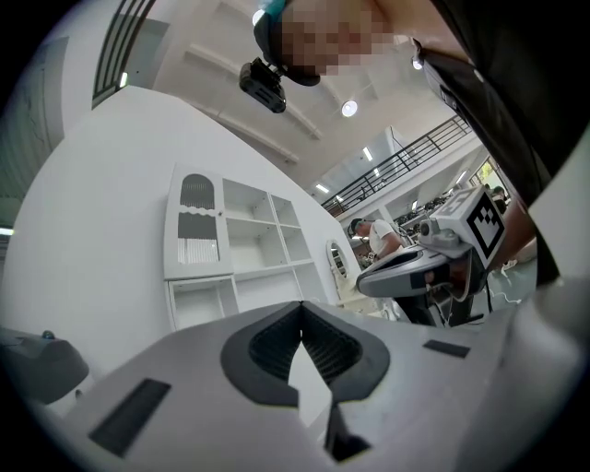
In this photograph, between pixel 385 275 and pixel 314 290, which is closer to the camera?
pixel 385 275

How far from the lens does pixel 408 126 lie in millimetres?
3402

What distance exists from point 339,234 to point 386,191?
268.1 centimetres

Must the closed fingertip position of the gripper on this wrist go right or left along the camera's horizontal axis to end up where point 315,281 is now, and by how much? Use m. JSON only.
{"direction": "right", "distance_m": 0.153}

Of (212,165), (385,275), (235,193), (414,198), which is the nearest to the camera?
(385,275)

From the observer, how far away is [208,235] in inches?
23.82

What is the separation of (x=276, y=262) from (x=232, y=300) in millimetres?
454

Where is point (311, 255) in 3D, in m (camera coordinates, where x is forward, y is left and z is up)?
(1.170, -0.121, -0.173)

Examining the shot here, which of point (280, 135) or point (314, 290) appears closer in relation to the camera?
point (314, 290)

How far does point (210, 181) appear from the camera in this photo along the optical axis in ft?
2.418

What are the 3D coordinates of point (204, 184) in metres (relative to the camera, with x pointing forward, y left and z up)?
(0.695, 0.535, 0.293)

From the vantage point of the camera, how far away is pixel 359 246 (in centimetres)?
588.7

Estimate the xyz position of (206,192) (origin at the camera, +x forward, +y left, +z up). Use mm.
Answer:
(686, 510, 243)

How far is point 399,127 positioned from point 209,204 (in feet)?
21.297

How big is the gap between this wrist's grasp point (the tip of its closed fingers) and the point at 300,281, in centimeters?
121.4

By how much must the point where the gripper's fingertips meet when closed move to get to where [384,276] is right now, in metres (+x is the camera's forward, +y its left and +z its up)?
(0.026, -0.089, 0.008)

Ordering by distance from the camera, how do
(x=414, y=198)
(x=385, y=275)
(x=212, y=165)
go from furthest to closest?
(x=414, y=198) → (x=212, y=165) → (x=385, y=275)

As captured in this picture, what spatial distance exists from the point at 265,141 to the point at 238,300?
519.3 cm

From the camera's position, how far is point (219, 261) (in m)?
0.591

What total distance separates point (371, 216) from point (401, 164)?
7.052 feet

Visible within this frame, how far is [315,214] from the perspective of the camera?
7.731 ft

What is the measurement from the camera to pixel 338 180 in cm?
554.4

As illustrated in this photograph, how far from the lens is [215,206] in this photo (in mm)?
695

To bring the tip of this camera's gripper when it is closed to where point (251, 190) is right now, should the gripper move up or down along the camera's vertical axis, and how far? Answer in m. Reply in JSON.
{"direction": "up", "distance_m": 0.407}

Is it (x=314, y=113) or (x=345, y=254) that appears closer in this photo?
(x=345, y=254)

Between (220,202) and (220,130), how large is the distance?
155.8 cm

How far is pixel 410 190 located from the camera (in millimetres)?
3480
